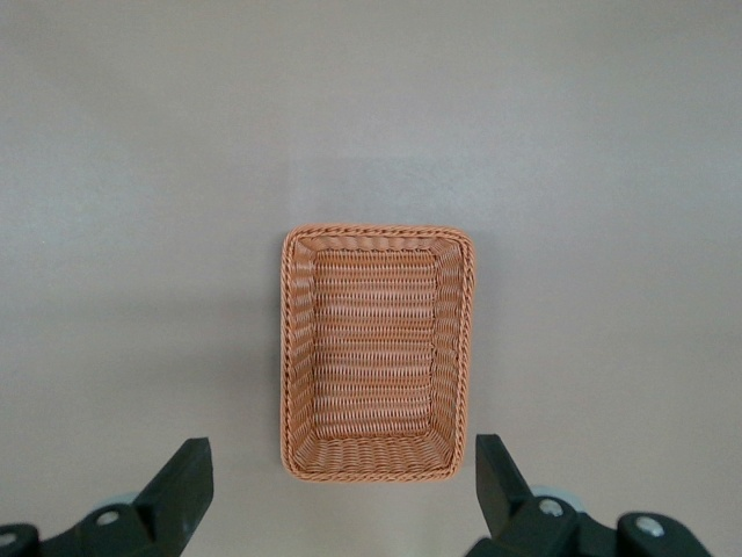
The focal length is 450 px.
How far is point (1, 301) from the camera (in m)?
0.611
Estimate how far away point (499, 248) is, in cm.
62.9
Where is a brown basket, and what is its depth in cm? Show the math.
Pixel: (377, 296)
Opposite edges: (377, 226), (377, 479)
Size in the image = 479 - 226 = 253 px
Actual size ≈ 33.4 cm
Distance = focal length * actual size / size in the image = 450 * 33.4 / 253 = 59.4 cm
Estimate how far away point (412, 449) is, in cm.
63.2
